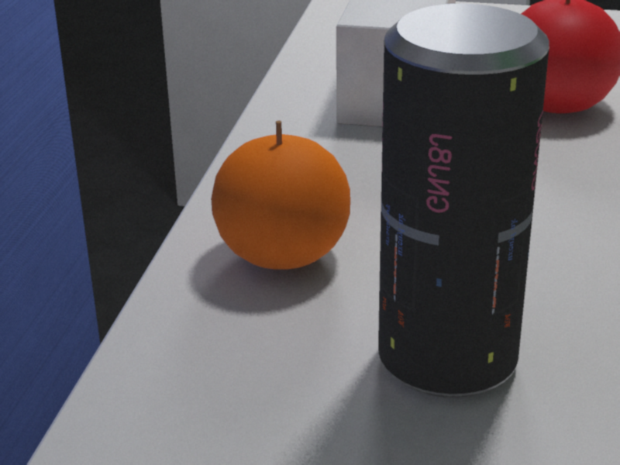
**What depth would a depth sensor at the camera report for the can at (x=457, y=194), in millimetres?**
Roughly 370 millimeters from the viewpoint.

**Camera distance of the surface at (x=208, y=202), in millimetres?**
The depth is 546 millimeters.

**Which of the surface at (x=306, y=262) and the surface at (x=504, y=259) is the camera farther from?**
The farther one is the surface at (x=306, y=262).

